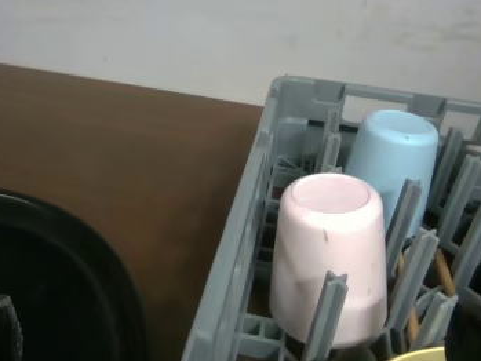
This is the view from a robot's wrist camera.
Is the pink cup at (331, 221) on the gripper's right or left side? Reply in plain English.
The lateral correction needed for the pink cup at (331, 221) is to the right.
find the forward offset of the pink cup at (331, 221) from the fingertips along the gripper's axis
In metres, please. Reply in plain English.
The gripper's remaining advance to be level with the pink cup at (331, 221) is 0.130m.
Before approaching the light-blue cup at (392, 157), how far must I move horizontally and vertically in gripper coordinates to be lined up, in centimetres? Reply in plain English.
To line the gripper up with the light-blue cup at (392, 157) in its own frame, it should move 11.7cm right and 6.5cm down.
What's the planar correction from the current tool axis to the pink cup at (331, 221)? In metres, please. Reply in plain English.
To line the gripper up with the pink cup at (331, 221) in its own frame, it should move 0.053m right and 0.058m down.
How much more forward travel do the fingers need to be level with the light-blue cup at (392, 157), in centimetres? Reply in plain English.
The light-blue cup at (392, 157) lies ahead of the gripper tips, along the gripper axis, by 22.7cm.
